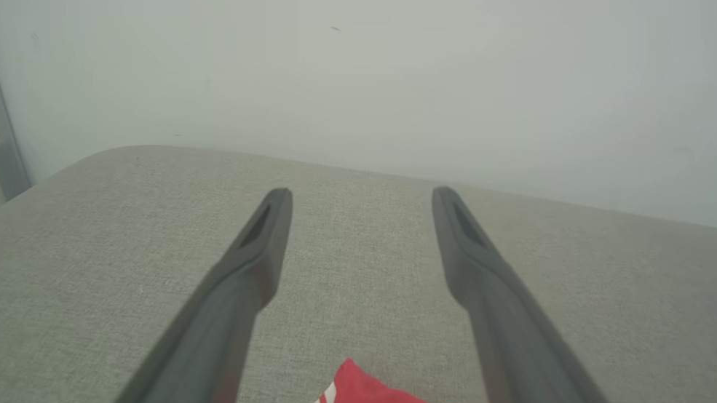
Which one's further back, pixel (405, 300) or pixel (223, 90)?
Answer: Pixel (223, 90)
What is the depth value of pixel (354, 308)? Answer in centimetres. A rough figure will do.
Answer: 28 cm
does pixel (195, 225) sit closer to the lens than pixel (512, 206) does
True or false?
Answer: True
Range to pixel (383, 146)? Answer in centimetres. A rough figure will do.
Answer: 65 cm
